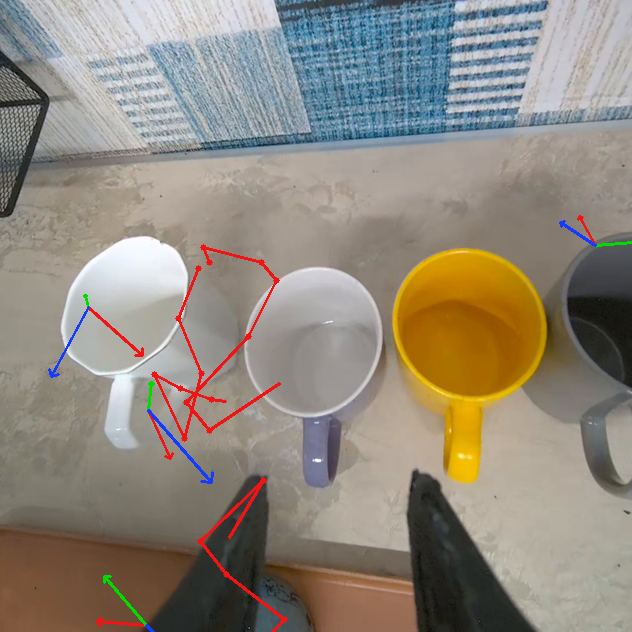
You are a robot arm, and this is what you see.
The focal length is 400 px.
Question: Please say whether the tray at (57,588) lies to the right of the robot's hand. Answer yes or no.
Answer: no

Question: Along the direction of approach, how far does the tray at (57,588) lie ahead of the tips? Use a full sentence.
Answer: Along the tool axis, the tray at (57,588) sits beyond the tool tip by 0.102 m.

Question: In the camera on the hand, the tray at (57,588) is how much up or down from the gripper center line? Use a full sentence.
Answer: From the hand camera's perspective, the tray at (57,588) is offset from the gripper centerline by 0.233 m down.

